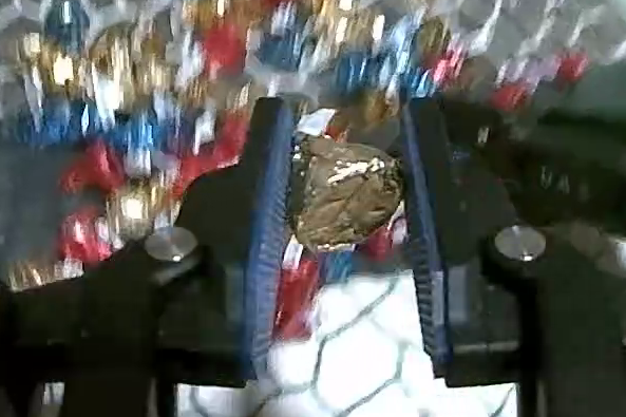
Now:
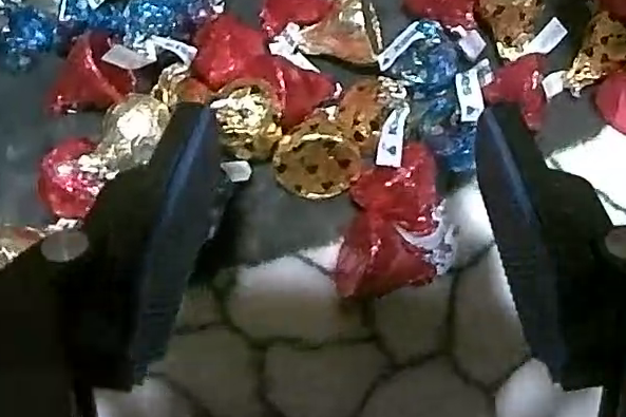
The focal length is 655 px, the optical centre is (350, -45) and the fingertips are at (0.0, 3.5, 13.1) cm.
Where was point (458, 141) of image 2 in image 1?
[334, 260]
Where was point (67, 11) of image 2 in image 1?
[88, 123]
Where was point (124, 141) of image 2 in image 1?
[125, 219]
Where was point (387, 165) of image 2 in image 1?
[288, 268]
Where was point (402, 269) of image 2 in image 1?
[293, 330]
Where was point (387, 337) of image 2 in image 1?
[277, 372]
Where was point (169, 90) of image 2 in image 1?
[156, 192]
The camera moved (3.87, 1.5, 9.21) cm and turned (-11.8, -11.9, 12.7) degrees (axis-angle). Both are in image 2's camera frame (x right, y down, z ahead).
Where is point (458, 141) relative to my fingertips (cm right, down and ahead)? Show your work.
Same point in image 1: (334, 260)
Lens distortion: large, but it mostly cancels out here
Corrected for the turn = (334, 260) rotated by (11.8, 11.9, -12.7) degrees = (518, 96)
Disparity in x = 518 − 458 = 60 px
Pixels from centre = 518 − 350 = 168 px
Depth = (focal length × move right − pixels from centre × move ahead) / disparity = (655 × 3.87 − 168 × 9.21) / 60 = (2534.85 − 1547.28) / 60 = 987.57 / 60 = 16.5 cm
Right of the camera ≈ 2.8 cm
Down from the camera ≈ 4.9 cm
From the fingertips = (right, down, depth) − fingertips = (2.8, 4.9, 16.5) − (0.0, 3.5, 13.1) = (2.8, 1.4, 3.4) cm
Between the fingers? no
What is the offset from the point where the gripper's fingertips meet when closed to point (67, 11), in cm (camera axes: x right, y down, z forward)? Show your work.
Same point in image 1: (88, 123)
Lens distortion: large, but it mostly cancels out here
Corrected for the turn = (88, 123) rotated by (11.8, 11.9, -12.7) degrees = (266, 14)
Disparity in x = 266 − 67 = 199 px
Pixels from centre = 266 − 350 = -84 px
Depth = (focal length × move right − pixels from centre × move ahead) / disparity = (655 × 3.87 − (-84) × 9.21) / 199 = (2534.85 − (-773.64)) / 199 = 3308.49 / 199 = 16.6 cm
Right of the camera ≈ -7.7 cm
Down from the camera ≈ 1.5 cm
From the fingertips = (right, down, depth) − fingertips = (-7.7, 1.5, 16.6) − (0.0, 3.5, 13.1) = (-7.7, -2.0, 3.5) cm
Between the fingers? no
